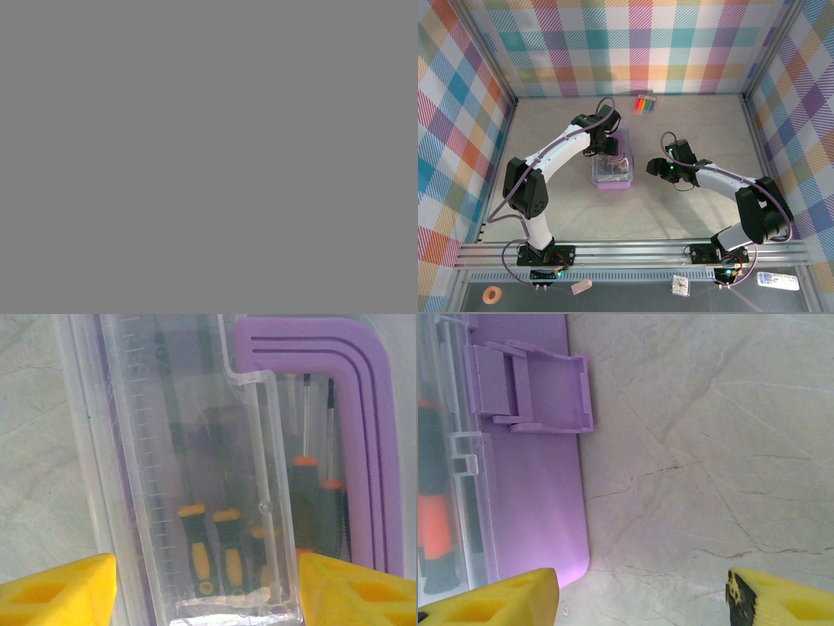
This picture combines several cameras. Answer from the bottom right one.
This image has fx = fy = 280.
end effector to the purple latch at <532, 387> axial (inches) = 3.9
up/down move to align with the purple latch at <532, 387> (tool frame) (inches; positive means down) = -2.0
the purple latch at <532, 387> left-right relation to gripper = left
